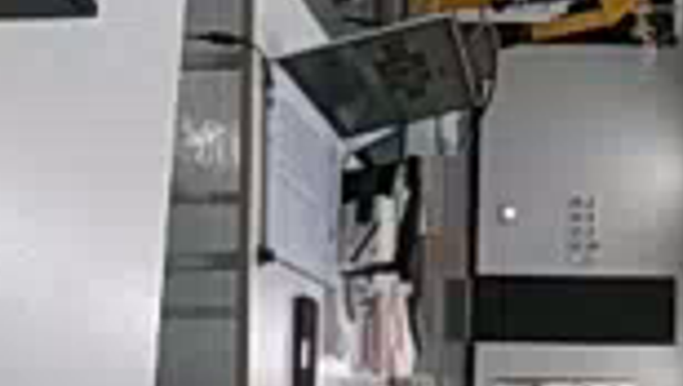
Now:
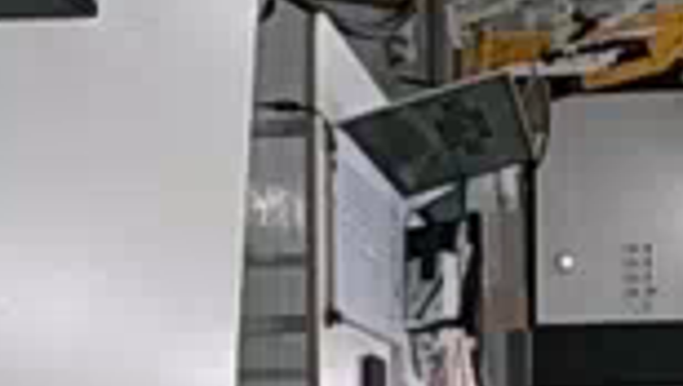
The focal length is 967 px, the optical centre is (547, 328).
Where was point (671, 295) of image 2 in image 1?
[613, 250]
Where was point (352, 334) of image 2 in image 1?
[285, 274]
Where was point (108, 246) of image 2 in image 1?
[28, 170]
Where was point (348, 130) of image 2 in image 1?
[286, 67]
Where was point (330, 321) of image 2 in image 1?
[262, 260]
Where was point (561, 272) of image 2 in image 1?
[502, 223]
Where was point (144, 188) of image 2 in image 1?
[66, 113]
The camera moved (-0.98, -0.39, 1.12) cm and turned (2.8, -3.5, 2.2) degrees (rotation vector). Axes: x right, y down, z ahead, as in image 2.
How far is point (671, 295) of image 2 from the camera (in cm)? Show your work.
In image 1: (613, 250)
Lens distortion: small
Without the rotation = (613, 250) rotated by (-2.8, 3.5, -2.2) degrees = (670, 293)
Shift in y = 293 − 295 = -2 px, too small to triangulate
Depth by eye ≈ 841.0 cm
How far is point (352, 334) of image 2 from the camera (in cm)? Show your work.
In image 1: (285, 274)
Lens distortion: small
Without the rotation = (285, 274) rotated by (-2.8, 3.5, -2.2) degrees = (347, 331)
Shift in x = 347 − 352 = -5 px, too small to triangulate
Depth by eye ≈ 126.7 cm
